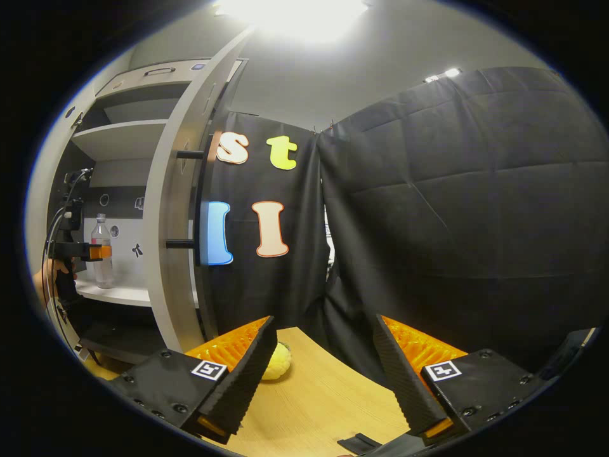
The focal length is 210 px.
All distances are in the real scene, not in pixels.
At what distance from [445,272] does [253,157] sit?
40.11 inches

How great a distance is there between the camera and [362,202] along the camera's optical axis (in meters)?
0.847

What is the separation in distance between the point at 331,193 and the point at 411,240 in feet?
1.733

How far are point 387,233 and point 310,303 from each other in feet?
1.938

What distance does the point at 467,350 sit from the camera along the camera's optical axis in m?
0.395

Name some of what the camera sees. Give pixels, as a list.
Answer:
- wooden table (325, 406)
- bottle (104, 271)

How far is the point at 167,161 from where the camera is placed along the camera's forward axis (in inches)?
5.67

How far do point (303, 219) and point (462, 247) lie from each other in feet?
2.479

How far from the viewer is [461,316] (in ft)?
1.485

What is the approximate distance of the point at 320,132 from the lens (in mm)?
1167

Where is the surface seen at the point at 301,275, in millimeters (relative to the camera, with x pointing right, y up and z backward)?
(-20, -268, -1001)

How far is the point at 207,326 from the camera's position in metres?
0.358

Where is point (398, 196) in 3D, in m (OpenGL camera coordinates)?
(0.351, 0.140, -0.696)

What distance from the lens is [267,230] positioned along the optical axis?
0.946 meters

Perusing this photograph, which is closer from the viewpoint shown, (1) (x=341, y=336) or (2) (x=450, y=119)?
(2) (x=450, y=119)

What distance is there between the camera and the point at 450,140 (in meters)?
0.506

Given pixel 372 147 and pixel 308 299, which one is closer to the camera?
pixel 372 147

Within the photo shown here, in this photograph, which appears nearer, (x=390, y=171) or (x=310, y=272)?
(x=390, y=171)
